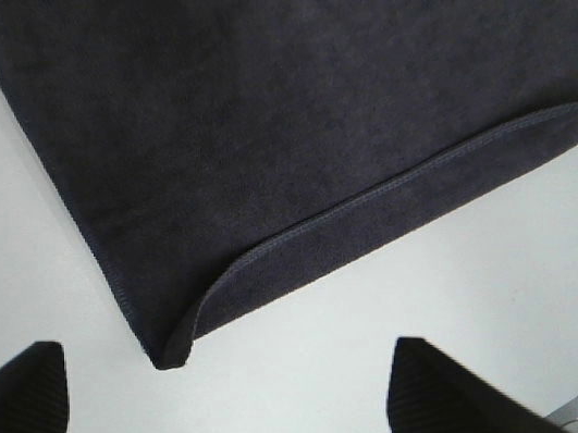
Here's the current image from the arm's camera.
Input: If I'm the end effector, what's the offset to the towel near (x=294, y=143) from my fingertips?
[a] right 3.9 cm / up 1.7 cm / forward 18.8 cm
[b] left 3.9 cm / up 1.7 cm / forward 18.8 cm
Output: [a] right 3.9 cm / up 1.7 cm / forward 18.8 cm
